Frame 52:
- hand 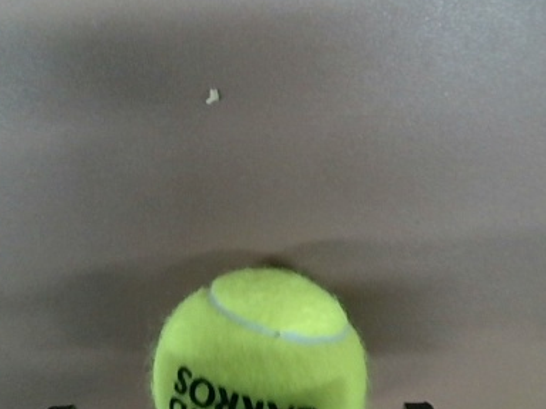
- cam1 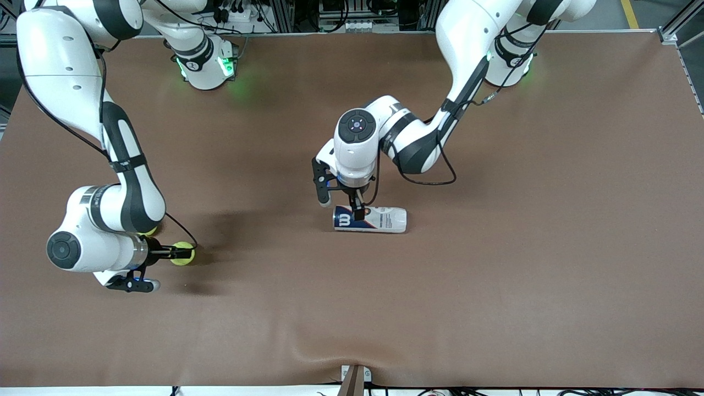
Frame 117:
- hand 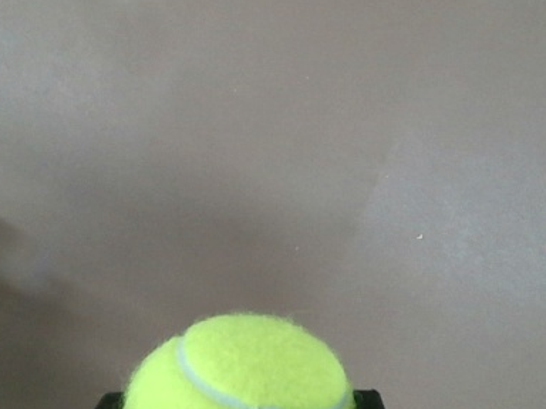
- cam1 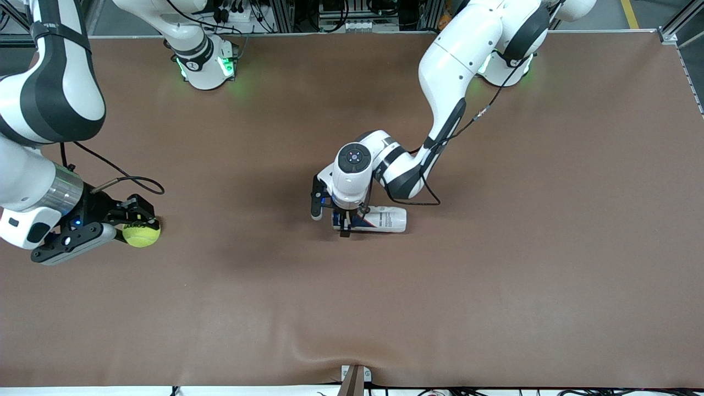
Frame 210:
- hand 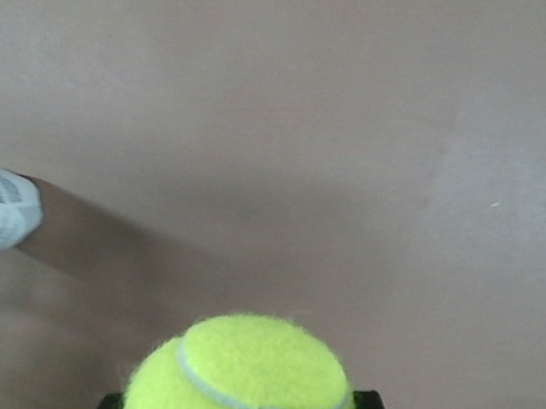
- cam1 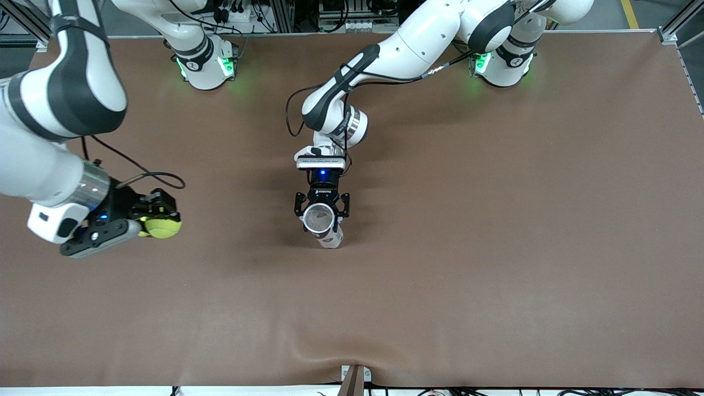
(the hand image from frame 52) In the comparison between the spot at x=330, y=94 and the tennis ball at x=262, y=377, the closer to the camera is the tennis ball at x=262, y=377.
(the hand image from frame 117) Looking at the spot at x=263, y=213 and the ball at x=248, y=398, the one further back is the spot at x=263, y=213.
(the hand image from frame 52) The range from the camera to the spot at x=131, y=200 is 199 mm.
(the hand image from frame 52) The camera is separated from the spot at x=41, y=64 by 187 mm.
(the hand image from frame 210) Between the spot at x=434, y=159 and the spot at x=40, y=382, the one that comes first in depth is the spot at x=434, y=159.
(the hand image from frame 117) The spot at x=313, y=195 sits 491 mm from the camera.
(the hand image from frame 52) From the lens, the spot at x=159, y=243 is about 203 mm away.
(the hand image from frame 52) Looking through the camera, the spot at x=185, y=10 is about 178 mm away.
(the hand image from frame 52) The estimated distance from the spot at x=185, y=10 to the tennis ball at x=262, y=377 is 116 mm.
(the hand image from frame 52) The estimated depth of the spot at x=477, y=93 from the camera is 179 mm.
